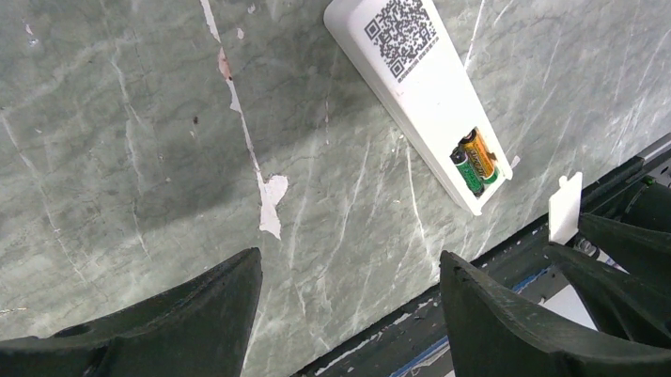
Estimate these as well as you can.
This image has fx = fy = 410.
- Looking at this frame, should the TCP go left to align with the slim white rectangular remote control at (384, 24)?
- Nope.
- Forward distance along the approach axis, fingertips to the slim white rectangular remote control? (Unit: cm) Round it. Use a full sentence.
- The fingertips would draw even with the slim white rectangular remote control after a forward move of 7 centimetres.
